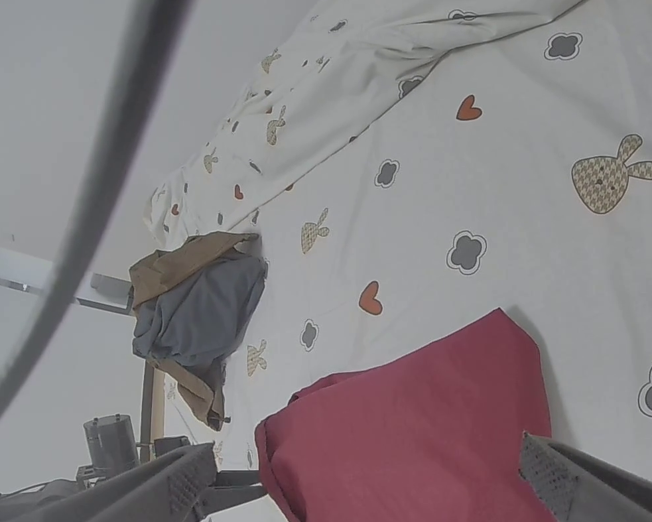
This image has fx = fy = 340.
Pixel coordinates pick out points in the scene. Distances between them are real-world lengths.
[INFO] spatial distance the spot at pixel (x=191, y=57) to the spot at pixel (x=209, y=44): 7.7 cm
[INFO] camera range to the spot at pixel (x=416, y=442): 26.0 cm
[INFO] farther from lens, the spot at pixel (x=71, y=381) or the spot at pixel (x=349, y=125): The spot at pixel (x=71, y=381)
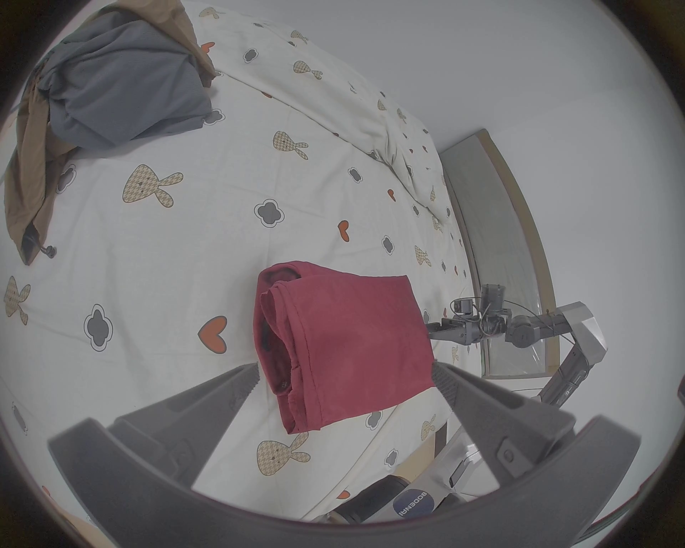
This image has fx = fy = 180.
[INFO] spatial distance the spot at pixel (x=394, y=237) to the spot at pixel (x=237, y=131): 41.9 cm
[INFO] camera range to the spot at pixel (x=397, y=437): 31.5 cm
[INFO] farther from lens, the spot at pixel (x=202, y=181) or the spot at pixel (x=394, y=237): The spot at pixel (x=394, y=237)
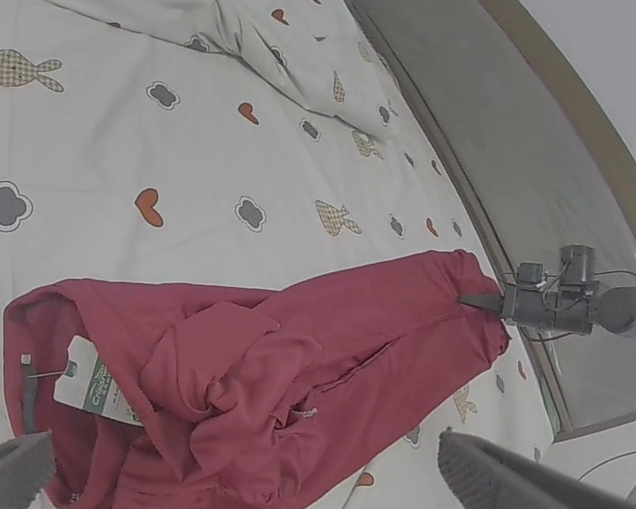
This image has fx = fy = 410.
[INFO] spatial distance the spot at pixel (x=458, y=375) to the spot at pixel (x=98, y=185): 53.4 cm
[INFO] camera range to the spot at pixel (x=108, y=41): 45.9 cm
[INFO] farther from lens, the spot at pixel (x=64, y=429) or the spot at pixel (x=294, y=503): The spot at pixel (x=294, y=503)
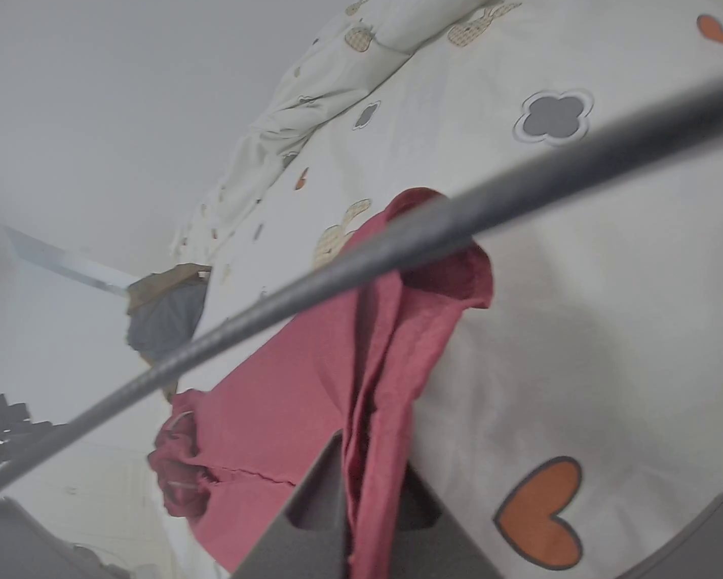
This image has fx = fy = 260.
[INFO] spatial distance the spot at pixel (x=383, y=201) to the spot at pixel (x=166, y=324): 73.5 cm
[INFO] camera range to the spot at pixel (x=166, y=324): 63.3 cm
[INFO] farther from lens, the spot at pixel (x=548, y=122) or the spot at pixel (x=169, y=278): The spot at pixel (x=169, y=278)
